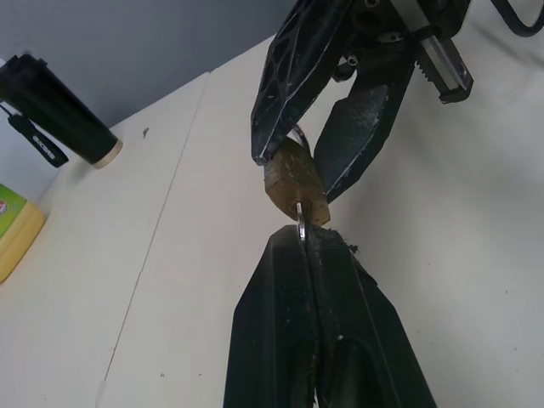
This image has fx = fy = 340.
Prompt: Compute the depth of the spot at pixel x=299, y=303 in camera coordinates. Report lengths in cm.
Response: 6.4 cm

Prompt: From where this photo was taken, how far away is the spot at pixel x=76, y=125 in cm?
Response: 50.7 cm

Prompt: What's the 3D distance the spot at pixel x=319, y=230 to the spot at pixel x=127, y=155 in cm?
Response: 51.8 cm

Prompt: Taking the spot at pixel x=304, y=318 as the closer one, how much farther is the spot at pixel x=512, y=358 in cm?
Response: 7.7 cm

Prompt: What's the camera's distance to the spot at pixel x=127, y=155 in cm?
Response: 53.6 cm

